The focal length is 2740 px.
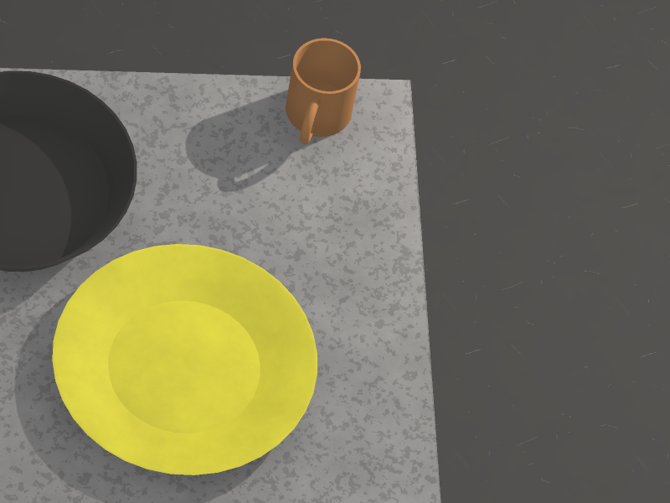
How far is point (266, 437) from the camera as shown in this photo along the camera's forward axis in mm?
2661

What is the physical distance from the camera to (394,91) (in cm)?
292.0

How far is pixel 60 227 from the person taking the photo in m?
2.778

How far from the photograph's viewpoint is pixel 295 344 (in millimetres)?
2721

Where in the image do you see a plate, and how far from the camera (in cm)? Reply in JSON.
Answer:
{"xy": [184, 359], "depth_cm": 271.3}

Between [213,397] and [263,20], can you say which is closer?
[213,397]

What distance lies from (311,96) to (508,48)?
1.205 m

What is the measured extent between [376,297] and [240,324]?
14.5cm

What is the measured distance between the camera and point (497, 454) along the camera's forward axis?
11.899ft

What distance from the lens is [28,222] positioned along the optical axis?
2.777m

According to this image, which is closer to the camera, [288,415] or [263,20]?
[288,415]

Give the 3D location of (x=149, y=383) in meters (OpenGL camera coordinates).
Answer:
(-0.183, -0.130, -2.694)

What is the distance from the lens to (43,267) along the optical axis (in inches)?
106.72

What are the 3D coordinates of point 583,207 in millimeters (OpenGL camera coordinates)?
(350, 62, -3852)

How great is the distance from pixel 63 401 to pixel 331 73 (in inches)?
19.16

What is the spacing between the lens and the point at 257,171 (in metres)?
2.846

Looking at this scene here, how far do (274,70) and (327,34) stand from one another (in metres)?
0.104
